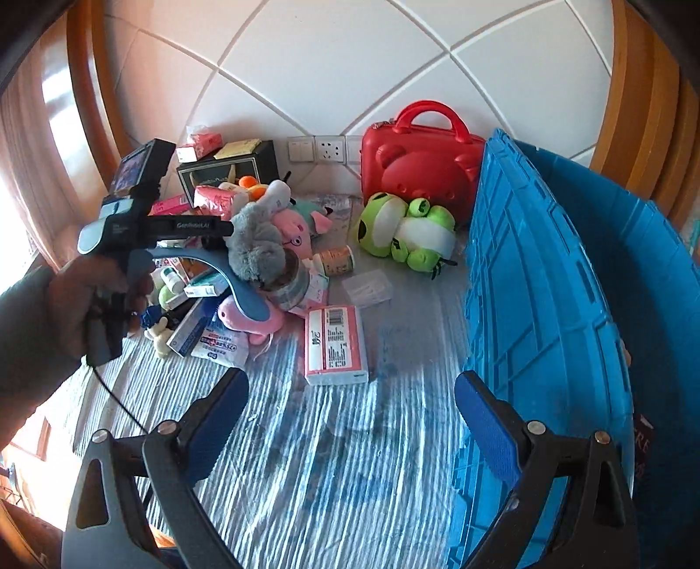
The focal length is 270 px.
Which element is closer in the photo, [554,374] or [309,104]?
[554,374]

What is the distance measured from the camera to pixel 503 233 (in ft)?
0.81

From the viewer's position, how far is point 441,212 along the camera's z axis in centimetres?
49.2

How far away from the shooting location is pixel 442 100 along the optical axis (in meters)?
0.50

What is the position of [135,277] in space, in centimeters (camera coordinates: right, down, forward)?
(-20.4, -1.9, 19.8)

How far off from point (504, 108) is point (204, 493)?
1.00 meters

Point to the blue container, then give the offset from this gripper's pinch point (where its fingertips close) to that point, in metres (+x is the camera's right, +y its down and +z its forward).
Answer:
(538, 307), offset (0.134, -0.029, 0.029)

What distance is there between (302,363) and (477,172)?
50.5 cm

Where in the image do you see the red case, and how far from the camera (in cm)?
[420,162], 49.3 cm

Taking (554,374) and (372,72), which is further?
(372,72)

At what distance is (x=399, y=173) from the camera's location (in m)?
0.52

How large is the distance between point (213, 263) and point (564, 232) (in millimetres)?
458

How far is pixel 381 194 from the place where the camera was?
549 mm

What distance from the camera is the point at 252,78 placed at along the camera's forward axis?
506 millimetres

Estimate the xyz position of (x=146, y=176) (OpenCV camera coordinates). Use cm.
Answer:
(-18.1, -10.8, 17.2)

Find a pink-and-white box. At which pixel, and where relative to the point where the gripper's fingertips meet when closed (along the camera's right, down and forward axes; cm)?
[335, 344], offset (-2.2, 3.2, 26.1)

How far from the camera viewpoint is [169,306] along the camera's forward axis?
453mm

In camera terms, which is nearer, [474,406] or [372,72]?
[474,406]

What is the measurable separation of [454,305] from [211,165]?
2.265 feet

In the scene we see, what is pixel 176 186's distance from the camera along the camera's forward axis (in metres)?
0.81

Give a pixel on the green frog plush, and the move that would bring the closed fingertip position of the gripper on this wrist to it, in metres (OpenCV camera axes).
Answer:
[403, 237], offset (0.104, -0.154, 0.385)
